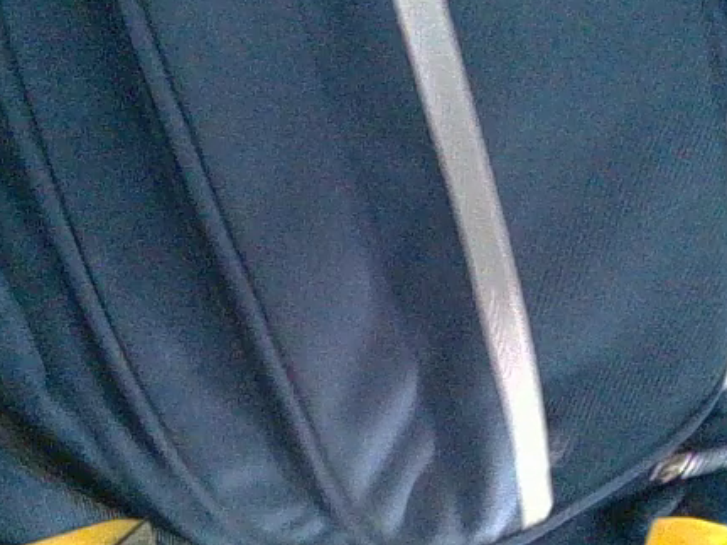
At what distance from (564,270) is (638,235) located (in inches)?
1.24

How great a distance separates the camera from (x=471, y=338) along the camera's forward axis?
0.168 metres

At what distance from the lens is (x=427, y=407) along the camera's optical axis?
169mm

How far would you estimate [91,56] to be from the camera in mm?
136

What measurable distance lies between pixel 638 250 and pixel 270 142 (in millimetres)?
116

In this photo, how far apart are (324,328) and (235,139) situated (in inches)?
1.86

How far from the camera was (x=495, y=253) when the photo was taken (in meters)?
0.169

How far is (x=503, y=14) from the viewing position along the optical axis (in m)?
0.172

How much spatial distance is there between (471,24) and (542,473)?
12.5 cm

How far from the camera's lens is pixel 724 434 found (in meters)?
0.252

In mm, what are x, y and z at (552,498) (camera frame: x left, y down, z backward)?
(-58, 70, -199)

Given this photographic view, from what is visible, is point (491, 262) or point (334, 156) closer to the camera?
point (334, 156)

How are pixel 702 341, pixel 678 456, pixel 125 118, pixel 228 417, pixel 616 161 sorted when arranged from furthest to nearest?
pixel 678 456
pixel 702 341
pixel 616 161
pixel 228 417
pixel 125 118

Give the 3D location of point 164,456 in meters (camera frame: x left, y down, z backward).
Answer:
(0.049, 0.045, -0.163)

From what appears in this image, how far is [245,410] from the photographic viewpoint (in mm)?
161

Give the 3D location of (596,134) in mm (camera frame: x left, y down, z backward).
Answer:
(-65, -39, -185)

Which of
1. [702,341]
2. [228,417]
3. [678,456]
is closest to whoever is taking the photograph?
[228,417]

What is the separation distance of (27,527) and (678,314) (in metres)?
0.193

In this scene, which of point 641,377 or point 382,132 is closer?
point 382,132

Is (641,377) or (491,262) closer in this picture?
(491,262)

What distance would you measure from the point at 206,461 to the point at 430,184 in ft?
0.291

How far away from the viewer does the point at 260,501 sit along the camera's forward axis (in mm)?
178

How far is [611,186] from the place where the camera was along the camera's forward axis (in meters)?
0.188
